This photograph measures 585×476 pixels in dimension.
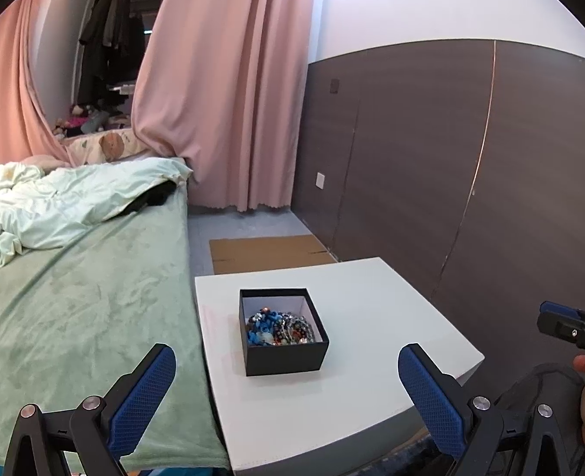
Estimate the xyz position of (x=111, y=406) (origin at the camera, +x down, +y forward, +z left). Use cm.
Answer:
(5.0, 5.6, 5.6)

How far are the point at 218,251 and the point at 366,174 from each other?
0.90m

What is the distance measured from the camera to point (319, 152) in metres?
1.67

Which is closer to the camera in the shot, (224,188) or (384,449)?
(384,449)

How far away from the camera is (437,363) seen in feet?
1.16

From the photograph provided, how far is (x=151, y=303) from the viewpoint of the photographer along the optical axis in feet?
1.34

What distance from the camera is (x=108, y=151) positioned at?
146.5cm

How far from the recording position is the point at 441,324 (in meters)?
0.44

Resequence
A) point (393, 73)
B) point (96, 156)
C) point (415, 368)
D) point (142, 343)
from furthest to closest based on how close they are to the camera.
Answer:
1. point (96, 156)
2. point (393, 73)
3. point (142, 343)
4. point (415, 368)

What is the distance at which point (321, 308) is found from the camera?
18.26 inches

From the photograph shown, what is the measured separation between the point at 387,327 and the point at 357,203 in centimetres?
97.5

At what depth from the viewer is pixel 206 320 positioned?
0.40m

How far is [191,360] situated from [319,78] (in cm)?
181.7

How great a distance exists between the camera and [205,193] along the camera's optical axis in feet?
5.94

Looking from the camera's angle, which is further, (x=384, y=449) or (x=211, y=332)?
(x=384, y=449)

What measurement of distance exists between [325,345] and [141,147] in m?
1.81

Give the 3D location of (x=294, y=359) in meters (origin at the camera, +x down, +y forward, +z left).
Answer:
(0.153, 0.315, -0.004)
